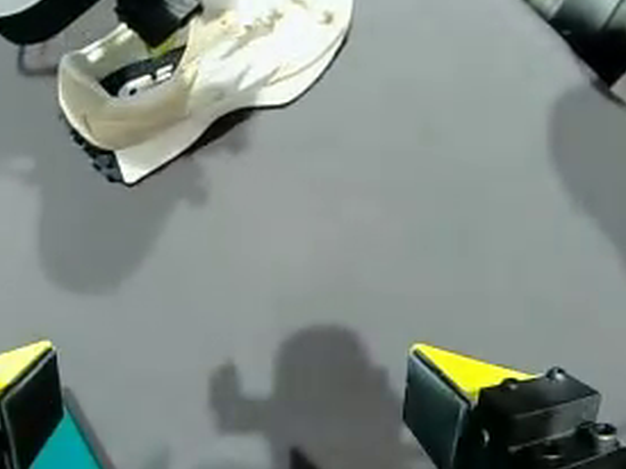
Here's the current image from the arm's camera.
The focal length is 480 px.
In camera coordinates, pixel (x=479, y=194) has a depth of 40.5 cm.
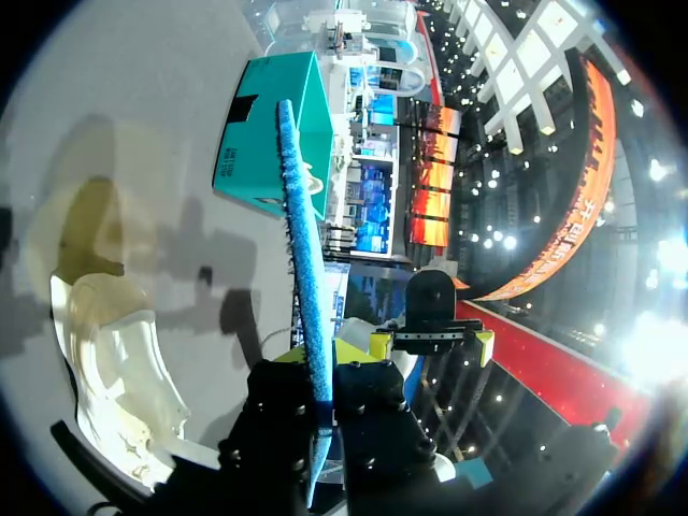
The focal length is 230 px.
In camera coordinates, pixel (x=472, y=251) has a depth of 596.7 cm.
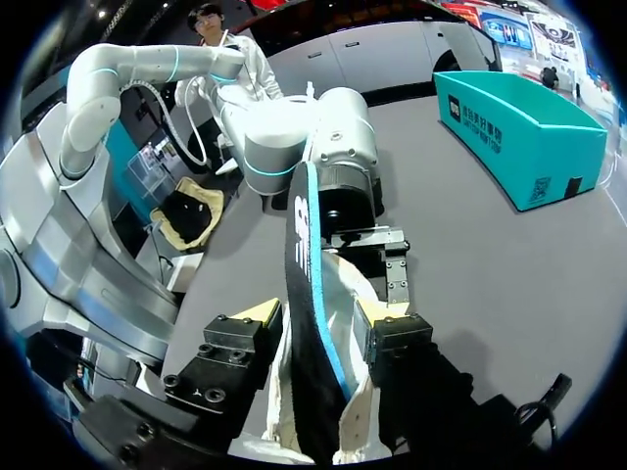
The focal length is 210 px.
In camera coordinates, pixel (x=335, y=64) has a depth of 177.5 cm.
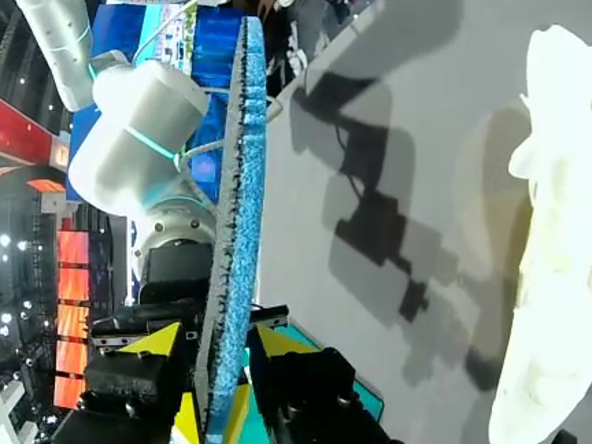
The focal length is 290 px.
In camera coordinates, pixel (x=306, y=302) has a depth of 61.4 cm.
